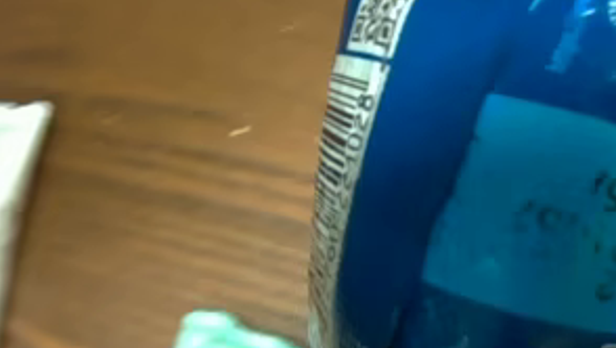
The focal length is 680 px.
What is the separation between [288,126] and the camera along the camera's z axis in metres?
0.309

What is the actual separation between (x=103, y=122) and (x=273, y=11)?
0.093 m

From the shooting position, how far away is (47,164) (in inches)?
12.85

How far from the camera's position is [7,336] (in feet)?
1.013

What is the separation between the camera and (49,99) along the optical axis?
0.335m

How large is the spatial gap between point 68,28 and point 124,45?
0.098ft

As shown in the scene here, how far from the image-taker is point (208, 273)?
0.980ft

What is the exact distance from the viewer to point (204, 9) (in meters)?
0.332

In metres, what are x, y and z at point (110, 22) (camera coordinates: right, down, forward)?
(-0.091, -0.070, 0.339)

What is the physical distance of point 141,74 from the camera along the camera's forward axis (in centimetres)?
32.9

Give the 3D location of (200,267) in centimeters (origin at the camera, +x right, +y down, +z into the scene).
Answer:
(-4.6, 4.1, 30.0)

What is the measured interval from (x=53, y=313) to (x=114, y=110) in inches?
3.74

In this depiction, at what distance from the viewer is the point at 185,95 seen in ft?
1.058

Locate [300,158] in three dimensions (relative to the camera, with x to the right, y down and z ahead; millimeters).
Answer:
(-2, -6, 304)

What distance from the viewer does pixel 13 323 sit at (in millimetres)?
310
